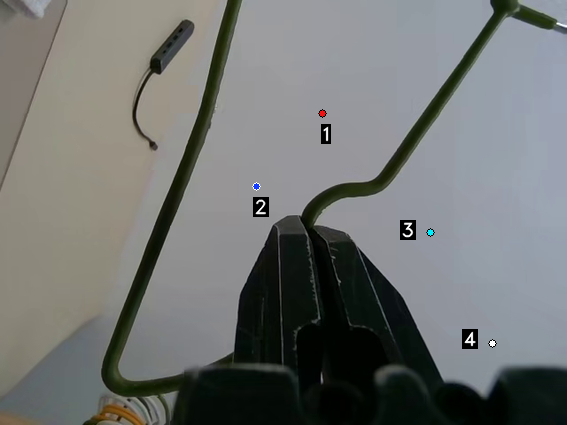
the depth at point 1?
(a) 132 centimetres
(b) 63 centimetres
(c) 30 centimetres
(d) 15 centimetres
b
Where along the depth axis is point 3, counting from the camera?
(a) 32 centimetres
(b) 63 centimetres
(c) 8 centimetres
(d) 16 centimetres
b
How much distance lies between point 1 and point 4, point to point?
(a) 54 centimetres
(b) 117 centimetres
a
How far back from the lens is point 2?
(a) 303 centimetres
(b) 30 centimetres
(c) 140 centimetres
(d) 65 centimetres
d
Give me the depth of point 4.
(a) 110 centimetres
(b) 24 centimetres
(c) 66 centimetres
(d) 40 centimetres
c
